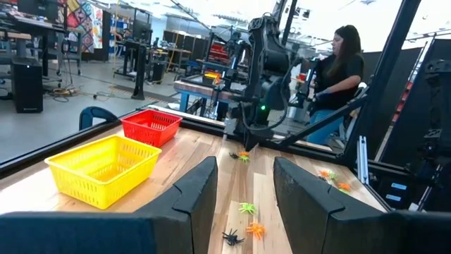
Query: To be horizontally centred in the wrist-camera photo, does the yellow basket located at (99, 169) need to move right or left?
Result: right
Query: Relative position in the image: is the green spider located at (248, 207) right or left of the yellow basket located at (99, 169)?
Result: right
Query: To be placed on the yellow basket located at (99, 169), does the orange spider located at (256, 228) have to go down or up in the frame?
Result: up
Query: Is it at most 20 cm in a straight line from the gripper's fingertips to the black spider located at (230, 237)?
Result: no
